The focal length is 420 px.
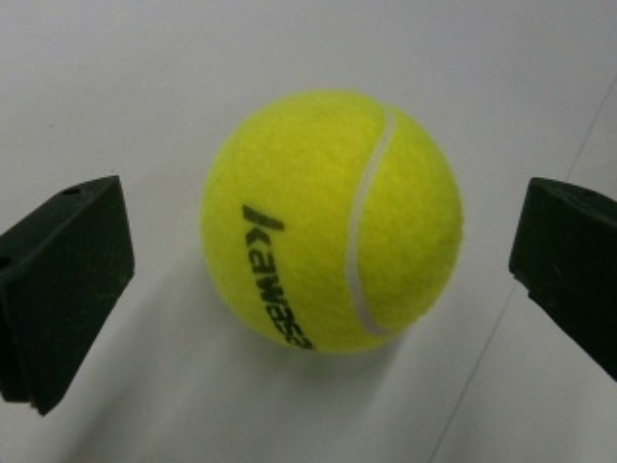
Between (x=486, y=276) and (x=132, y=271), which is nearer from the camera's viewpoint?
(x=132, y=271)

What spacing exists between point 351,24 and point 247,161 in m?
0.14

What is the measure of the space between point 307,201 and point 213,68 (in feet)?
0.36

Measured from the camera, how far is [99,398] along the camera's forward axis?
109 mm

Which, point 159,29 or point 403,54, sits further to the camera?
point 403,54

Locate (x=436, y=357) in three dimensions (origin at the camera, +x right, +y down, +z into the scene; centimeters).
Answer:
(4.2, 4.1, 13.8)

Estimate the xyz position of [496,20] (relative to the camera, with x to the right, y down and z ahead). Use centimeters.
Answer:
(10.0, -11.3, 22.4)

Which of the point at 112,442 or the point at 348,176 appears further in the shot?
the point at 112,442

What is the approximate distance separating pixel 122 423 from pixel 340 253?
0.253 ft

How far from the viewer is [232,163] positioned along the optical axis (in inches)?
3.54

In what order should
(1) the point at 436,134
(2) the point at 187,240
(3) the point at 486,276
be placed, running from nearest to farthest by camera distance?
(2) the point at 187,240, (3) the point at 486,276, (1) the point at 436,134

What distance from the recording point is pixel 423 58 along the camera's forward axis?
0.20 meters

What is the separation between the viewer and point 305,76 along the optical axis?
175 mm

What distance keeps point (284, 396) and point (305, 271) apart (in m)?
0.06

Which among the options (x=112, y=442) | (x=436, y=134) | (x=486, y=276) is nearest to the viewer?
(x=112, y=442)

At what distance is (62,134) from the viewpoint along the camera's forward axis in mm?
137

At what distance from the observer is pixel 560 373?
0.484 feet

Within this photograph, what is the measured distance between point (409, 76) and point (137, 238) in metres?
0.14

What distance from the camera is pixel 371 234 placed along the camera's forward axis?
81 mm

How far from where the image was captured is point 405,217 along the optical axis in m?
0.08

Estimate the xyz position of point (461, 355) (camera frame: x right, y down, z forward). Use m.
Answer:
(0.051, 0.041, 0.141)

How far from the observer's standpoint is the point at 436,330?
0.14 meters

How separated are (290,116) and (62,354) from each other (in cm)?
6.2
